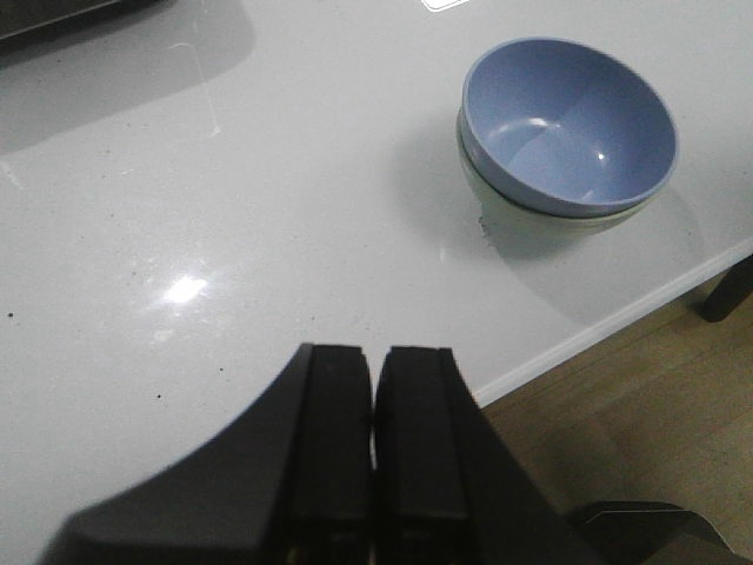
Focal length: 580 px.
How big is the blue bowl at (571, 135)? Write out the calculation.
Real size ≈ 12.9 cm
Edges: (464, 96), (672, 165)
Apparent size = √((672 - 464)² + (165 - 96)²) = 219 px
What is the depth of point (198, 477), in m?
0.072
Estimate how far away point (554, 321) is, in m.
0.360
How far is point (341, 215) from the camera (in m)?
0.402
